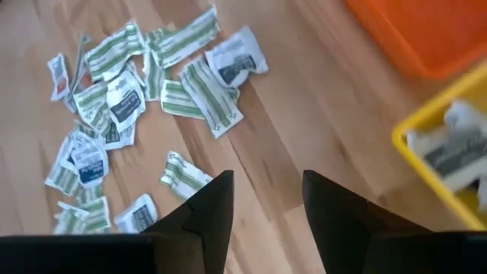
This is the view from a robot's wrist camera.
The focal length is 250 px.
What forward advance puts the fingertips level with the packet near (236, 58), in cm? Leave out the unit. 15.4
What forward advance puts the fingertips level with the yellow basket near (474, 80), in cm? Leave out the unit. 3.7
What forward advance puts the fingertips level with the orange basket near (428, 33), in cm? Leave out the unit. 10.6
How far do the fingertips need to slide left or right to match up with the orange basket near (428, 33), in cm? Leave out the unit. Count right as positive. 12.7
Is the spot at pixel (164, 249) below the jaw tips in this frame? yes
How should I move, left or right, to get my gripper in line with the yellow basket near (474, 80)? right
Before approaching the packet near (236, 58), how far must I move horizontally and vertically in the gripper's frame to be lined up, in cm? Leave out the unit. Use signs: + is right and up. (-2.2, 4.3)
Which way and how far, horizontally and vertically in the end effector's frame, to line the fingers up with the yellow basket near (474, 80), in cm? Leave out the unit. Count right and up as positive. (11.0, 3.8)
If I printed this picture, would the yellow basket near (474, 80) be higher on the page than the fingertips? yes
